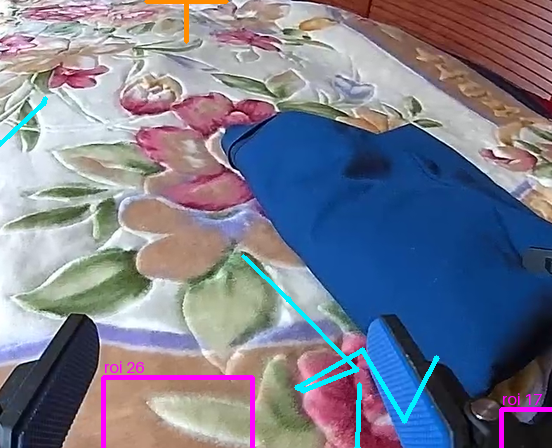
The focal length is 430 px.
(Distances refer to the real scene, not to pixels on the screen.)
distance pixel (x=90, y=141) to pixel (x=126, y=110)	82 millimeters
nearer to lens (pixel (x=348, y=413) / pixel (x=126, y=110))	Pixel (x=348, y=413)
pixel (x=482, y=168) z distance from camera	515 millimeters
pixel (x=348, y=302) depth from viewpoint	273 millimeters
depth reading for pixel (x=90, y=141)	401 millimeters
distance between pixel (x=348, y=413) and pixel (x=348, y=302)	77 millimeters
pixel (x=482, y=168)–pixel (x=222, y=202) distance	354 millimeters
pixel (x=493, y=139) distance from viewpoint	576 millimeters
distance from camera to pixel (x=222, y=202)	363 millimeters
